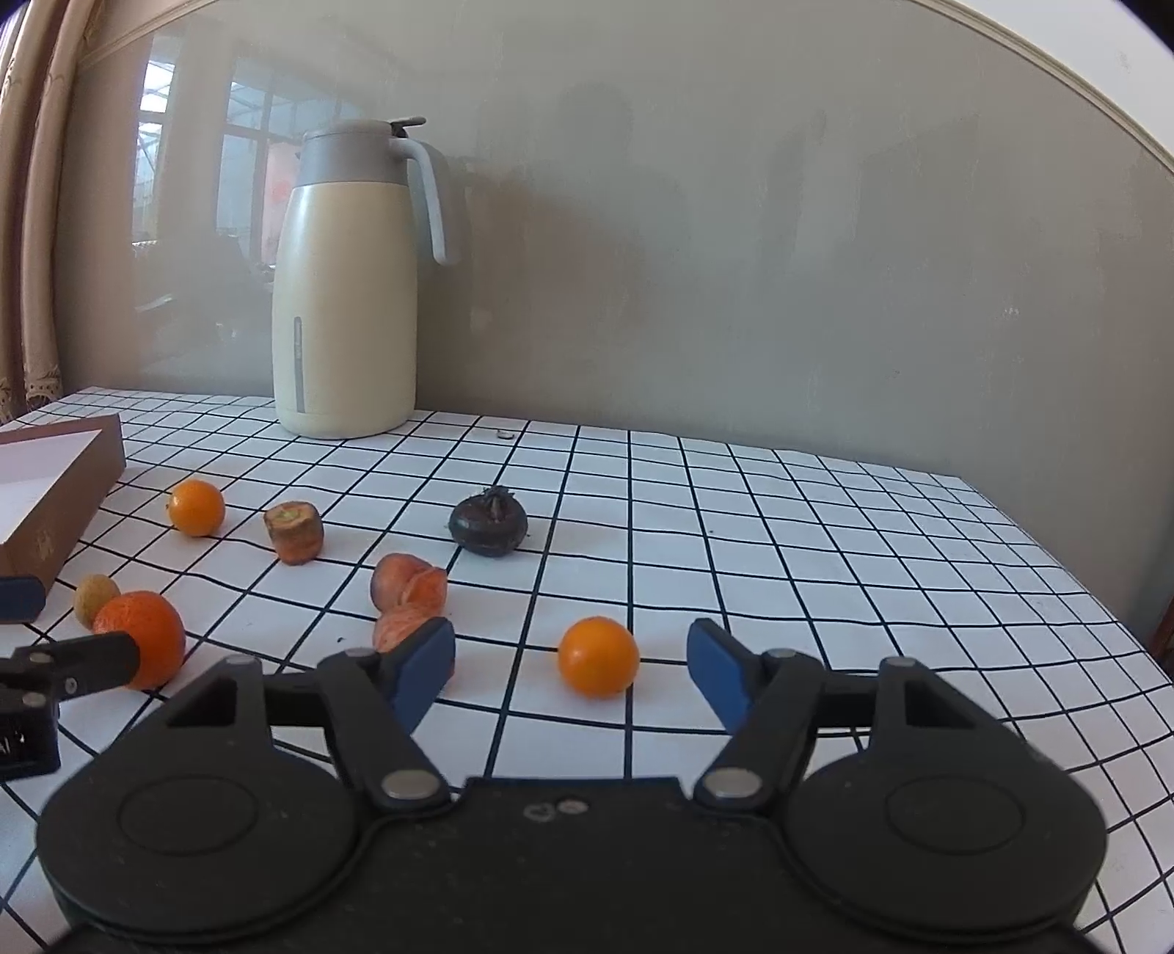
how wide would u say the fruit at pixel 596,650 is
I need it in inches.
1.2
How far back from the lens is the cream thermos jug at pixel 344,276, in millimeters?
384
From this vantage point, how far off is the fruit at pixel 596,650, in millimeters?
200
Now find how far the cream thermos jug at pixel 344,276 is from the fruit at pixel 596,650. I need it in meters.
0.354
